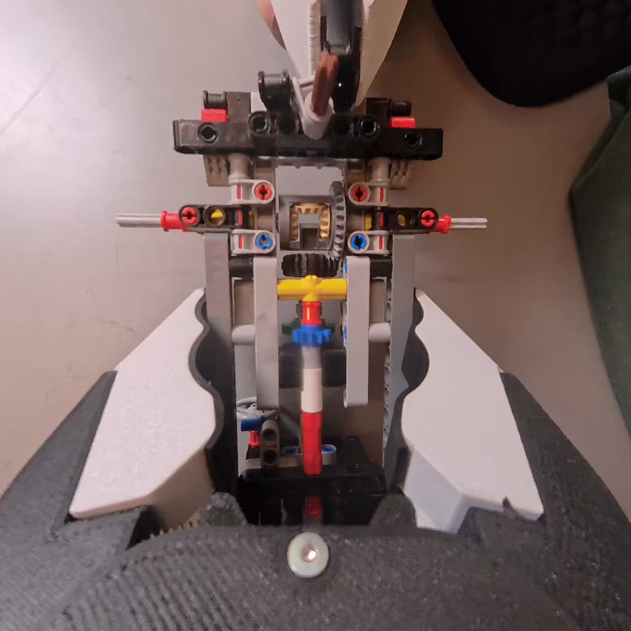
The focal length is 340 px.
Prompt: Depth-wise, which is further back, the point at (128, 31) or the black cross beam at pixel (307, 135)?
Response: The point at (128, 31)

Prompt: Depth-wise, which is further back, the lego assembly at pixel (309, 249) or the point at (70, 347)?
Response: The point at (70, 347)

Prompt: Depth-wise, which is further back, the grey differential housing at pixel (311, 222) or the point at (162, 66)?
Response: The point at (162, 66)

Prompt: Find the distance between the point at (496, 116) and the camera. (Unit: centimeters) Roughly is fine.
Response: 22 cm

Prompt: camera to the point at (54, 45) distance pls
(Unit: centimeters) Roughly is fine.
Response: 17 cm

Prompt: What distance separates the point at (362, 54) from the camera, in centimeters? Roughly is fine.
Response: 11 cm

